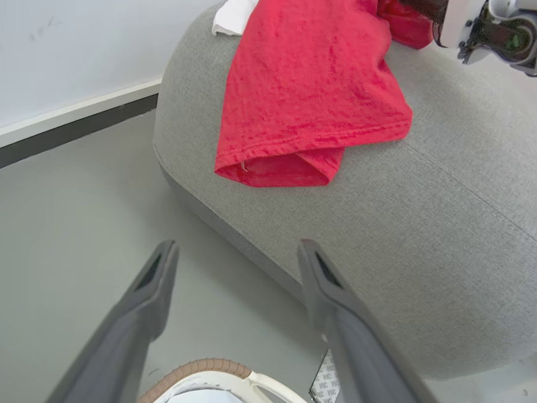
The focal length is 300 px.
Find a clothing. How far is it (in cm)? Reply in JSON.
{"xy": [309, 97], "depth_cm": 27.8}
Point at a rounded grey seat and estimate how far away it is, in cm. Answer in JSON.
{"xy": [479, 236], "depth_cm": 26.9}
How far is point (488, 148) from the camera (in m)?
0.28
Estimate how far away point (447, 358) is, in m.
0.34
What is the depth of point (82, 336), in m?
0.38
